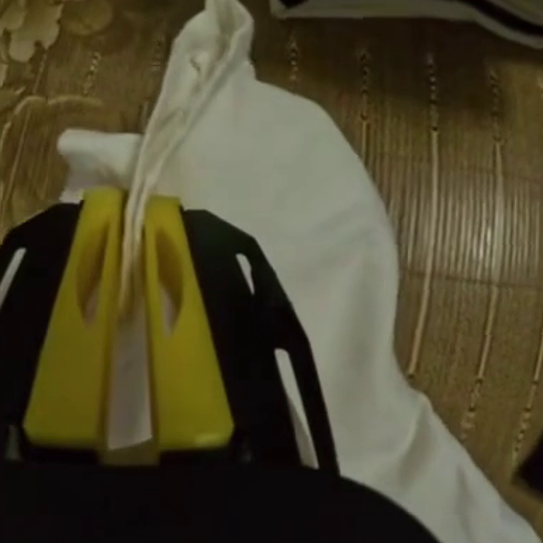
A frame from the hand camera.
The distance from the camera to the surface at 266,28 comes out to 29.5 cm.
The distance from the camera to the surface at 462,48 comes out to 30.0 cm.
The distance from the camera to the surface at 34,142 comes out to 28.6 cm.
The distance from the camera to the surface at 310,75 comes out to 29.5 cm.
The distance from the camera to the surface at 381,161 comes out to 29.4 cm.
